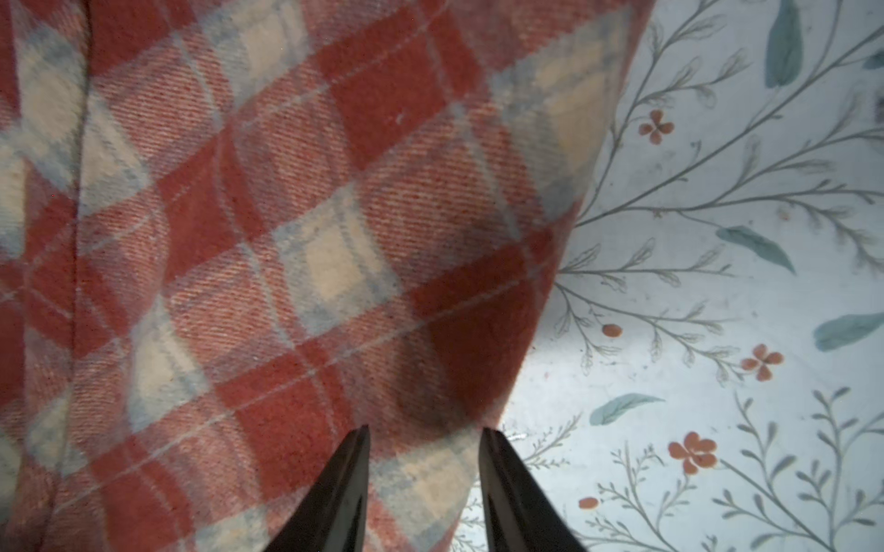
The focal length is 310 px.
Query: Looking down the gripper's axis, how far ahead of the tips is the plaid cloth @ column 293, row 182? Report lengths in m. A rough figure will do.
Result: around 0.06 meters
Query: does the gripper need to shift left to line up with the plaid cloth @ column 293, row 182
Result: yes
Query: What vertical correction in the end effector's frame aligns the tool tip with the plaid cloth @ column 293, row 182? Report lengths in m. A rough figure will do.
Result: 0.06 meters up
